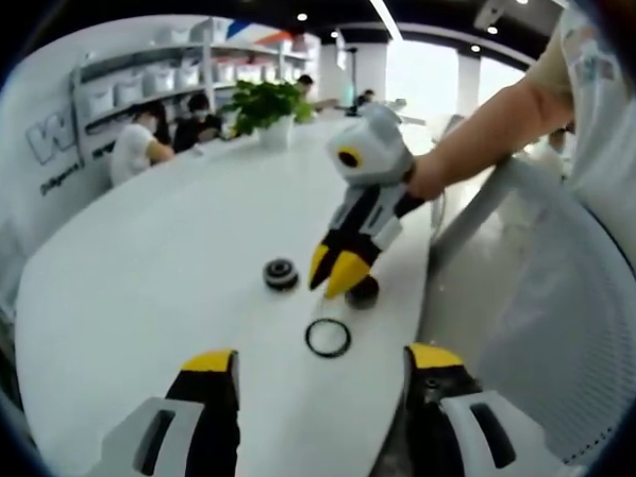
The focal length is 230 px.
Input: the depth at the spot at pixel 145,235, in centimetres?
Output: 37.6
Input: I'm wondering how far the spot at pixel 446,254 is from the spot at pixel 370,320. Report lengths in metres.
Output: 0.178
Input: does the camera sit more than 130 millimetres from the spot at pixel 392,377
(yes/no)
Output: Yes
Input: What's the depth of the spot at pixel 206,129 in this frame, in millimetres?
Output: 1681
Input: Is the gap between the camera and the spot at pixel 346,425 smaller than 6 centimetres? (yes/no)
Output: No
